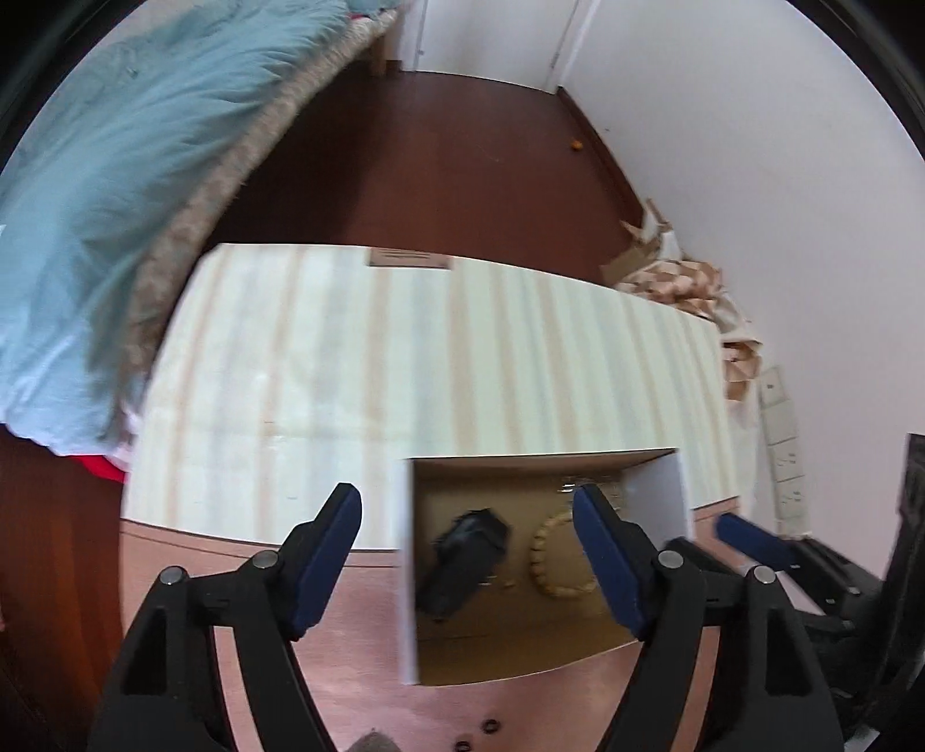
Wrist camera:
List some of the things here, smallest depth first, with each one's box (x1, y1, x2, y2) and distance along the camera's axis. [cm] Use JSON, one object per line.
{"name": "black plastic object", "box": [416, 509, 509, 620], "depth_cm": 16.9}
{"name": "open cardboard box", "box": [399, 449, 693, 685], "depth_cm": 20.9}
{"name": "striped cloth", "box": [124, 245, 737, 550], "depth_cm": 24.5}
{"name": "brown checkered bag", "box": [616, 260, 761, 401], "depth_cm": 62.3}

